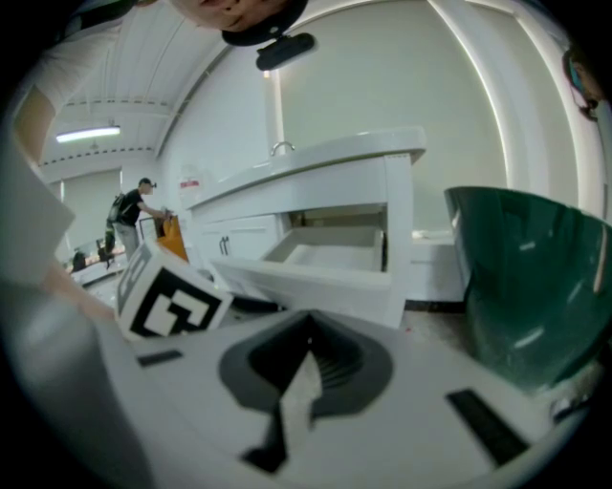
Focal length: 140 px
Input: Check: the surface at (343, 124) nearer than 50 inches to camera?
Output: Yes
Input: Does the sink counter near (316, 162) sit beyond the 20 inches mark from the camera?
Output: No
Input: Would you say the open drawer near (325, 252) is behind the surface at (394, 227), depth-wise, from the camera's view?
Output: Yes
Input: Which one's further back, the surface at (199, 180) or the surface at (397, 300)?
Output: surface at (199, 180)
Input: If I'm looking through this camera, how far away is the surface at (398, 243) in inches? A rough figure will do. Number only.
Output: 11
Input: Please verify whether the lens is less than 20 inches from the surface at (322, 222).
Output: No
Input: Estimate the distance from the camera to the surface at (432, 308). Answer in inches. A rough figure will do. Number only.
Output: 25
